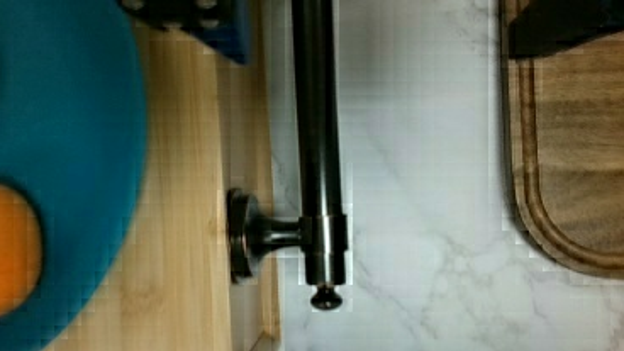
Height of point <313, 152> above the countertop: 0.089m
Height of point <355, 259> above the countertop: 0.000m
